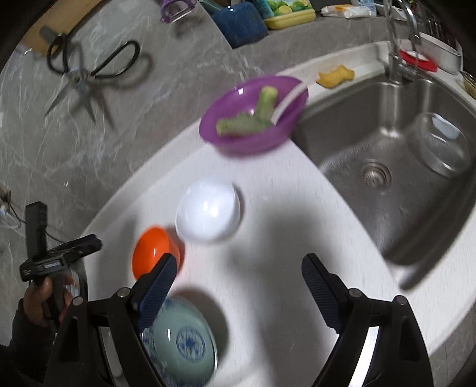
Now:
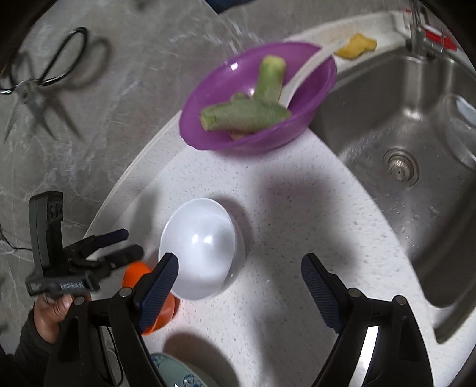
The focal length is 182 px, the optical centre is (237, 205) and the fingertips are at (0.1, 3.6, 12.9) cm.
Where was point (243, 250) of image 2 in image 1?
[238, 218]
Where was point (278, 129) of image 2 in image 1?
[266, 134]
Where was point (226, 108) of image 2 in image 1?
[234, 120]
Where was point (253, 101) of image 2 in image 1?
[252, 118]
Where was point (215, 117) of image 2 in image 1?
[226, 127]
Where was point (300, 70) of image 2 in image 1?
[285, 98]
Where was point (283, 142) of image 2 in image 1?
[269, 145]
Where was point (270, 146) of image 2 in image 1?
[260, 147]
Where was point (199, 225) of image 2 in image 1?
[206, 199]
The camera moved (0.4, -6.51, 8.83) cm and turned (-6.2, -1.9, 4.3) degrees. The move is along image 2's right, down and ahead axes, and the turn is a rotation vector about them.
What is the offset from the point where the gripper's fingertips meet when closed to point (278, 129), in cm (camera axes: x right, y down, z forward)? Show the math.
Same point in image 1: (266, 134)
Lens distortion: small
With the camera's turn undone = (266, 134) rotated by (6.2, 1.9, -4.3) degrees = (267, 107)
Disparity in y = 107 - 129 = -22 px
Pixels from centre = 107 - 205 = -98 px
Depth = (focal length * move down - pixels from centre * move ahead) / disparity = (182 * (-6.51) - (-98) * 8.83) / (-22) = (-1184.82 - (-865.34)) / (-22) = -319.48 / (-22) = 14.5 cm
Right of the camera ≈ 3.5 cm
Down from the camera ≈ -6.5 cm
Offset = (right, down, depth) - fingertips = (3.5, -6.5, 14.5) - (0.1, 3.6, 12.9) = (3.4, -10.1, 1.6) cm
If I closed now, would that point be between the fingertips? no
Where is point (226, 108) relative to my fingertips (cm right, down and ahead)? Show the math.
Same point in image 1: (234, 120)
Lens distortion: too large to triangulate
Depth ≈ 18.1 cm
Right of the camera ≈ -1.3 cm
Down from the camera ≈ -10.8 cm
Offset = (right, down, depth) - fingertips = (-1.3, -10.8, 18.1) - (0.1, 3.6, 12.9) = (-1.4, -14.4, 5.2) cm
If I closed now, would that point be between the fingertips? no
